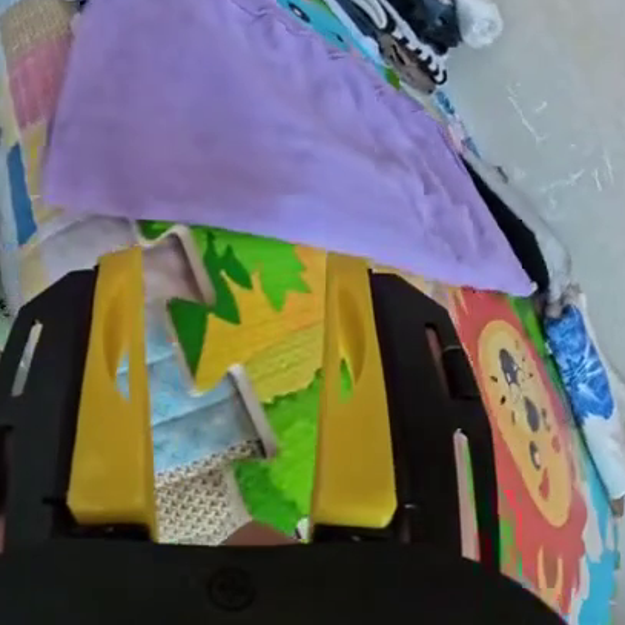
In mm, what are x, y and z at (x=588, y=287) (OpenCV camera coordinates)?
(650, -38, 916)

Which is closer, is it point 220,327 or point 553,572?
point 220,327

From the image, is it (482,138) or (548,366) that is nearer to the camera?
(548,366)

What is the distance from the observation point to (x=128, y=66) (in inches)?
8.86

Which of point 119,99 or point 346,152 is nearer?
point 119,99

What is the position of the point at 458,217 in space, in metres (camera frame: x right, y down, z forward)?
(0.166, -0.102, 0.470)

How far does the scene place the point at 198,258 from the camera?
0.21 m

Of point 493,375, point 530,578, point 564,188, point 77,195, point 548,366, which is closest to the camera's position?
point 77,195

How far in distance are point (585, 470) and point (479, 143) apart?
0.75 meters

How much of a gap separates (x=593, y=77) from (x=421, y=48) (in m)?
0.43

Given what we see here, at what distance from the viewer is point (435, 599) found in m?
0.05

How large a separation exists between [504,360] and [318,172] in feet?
1.06

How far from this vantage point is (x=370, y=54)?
689mm

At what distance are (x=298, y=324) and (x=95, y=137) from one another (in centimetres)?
15.1

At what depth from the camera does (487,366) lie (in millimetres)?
430

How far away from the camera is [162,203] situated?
205 millimetres

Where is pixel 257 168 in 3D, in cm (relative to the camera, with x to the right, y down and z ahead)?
(-3.3, -8.9, 25.6)

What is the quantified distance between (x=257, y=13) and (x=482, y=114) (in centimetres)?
78.7

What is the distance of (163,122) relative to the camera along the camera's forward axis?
226mm

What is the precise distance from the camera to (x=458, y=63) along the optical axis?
3.110 feet

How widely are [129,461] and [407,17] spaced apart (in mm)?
836

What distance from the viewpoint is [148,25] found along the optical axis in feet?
0.80

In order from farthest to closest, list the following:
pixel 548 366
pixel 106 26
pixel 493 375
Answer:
pixel 548 366 > pixel 493 375 > pixel 106 26
